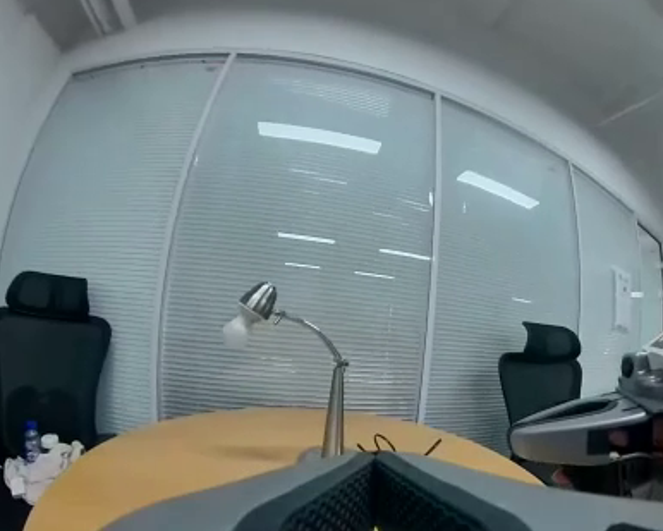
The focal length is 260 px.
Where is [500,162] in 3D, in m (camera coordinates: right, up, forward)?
(0.933, 0.640, 1.302)

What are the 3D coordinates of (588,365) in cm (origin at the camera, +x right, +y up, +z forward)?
(166.2, -56.1, 110.0)

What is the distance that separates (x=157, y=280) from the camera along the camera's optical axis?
957 mm

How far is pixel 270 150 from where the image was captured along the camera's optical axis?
3.737ft

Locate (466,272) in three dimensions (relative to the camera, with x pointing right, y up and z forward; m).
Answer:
(0.621, -0.012, 1.108)

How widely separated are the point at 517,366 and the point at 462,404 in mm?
314

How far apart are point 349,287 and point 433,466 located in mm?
961

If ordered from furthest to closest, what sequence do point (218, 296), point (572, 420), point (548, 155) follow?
point (548, 155), point (218, 296), point (572, 420)

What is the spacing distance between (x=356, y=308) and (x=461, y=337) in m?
0.504

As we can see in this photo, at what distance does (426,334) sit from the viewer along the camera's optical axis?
1.019 meters

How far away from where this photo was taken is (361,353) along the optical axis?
97.7cm

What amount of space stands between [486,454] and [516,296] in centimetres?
90.5

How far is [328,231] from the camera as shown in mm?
1080

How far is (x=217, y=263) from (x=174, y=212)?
0.292m

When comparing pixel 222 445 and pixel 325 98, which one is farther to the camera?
pixel 325 98

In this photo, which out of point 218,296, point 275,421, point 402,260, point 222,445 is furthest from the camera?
point 402,260

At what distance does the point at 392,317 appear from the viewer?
102.5 centimetres

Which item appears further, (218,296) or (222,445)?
(218,296)

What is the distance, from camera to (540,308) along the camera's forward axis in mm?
1127

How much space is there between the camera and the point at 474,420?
946 millimetres

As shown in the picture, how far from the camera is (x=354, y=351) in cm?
97.7

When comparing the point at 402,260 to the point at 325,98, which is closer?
the point at 402,260

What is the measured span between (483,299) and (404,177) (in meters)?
0.686
